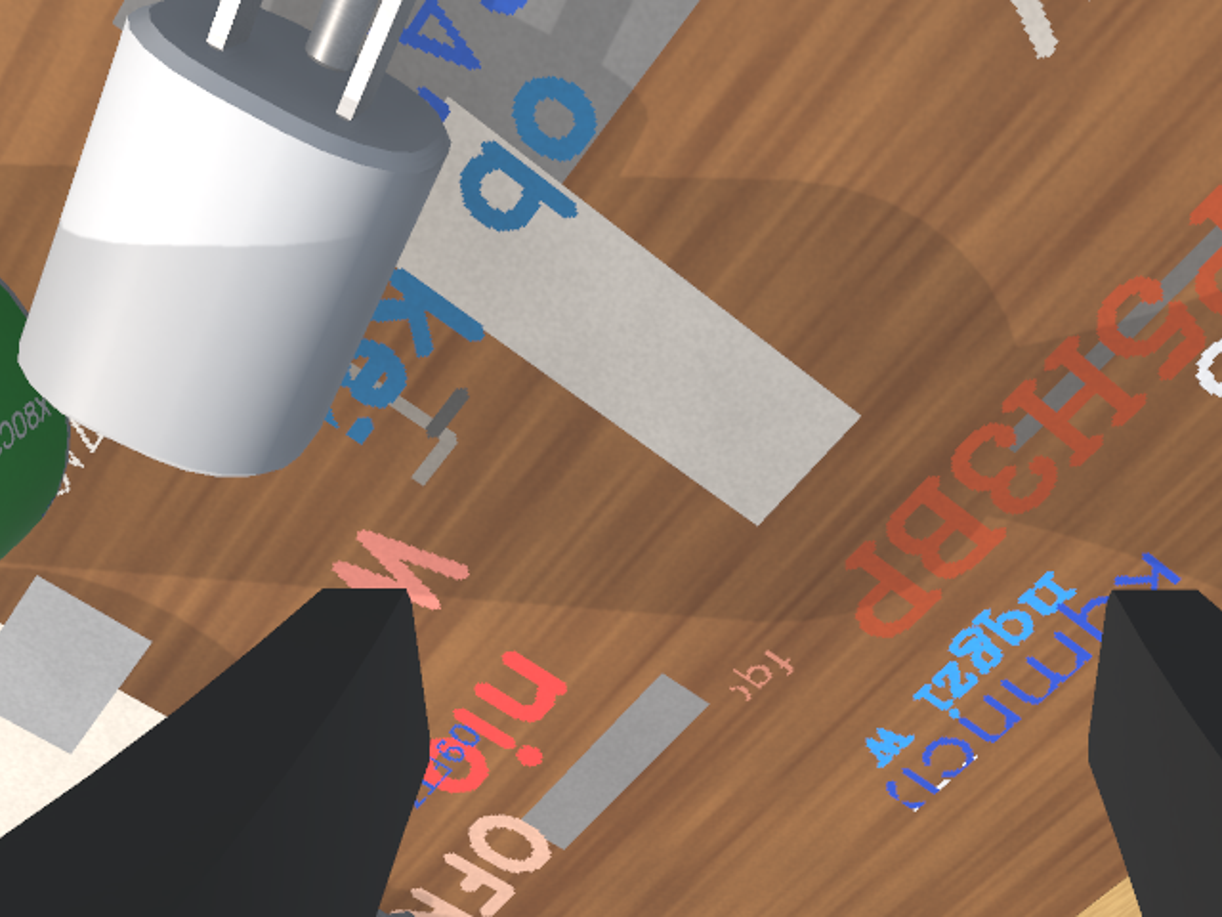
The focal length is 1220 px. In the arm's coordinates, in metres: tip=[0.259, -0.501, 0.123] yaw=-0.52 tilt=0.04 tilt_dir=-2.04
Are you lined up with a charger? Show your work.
Charger: pixel (231, 230)
Going straight down, the gripper lands at: (757, 413)
Gap right in the image ~ -0.048 m
Gap up in the image ~ 0.032 m
Image right, in the arm's axes = (cos(yaw), sin(yaw)) = (cos(-0.52), sin(-0.52)) = (0.868, -0.497)
Image up, in the arm's axes = (-sin(yaw), cos(yaw)) = (0.497, 0.868)
Move = gap right * image right + gap up * image up = -0.048 * (0.868, -0.497) + 0.032 * (0.497, 0.868) = (-0.026, 0.052) m
New position = tip + move = (0.259, -0.501) + (-0.026, 0.052) = (0.233, -0.449) m
Length of the move = sqrt((-0.026)**2 + 0.052**2) = 0.058 m
Lined up (within 0.02 m)? 0.058 >= 0.02, so no
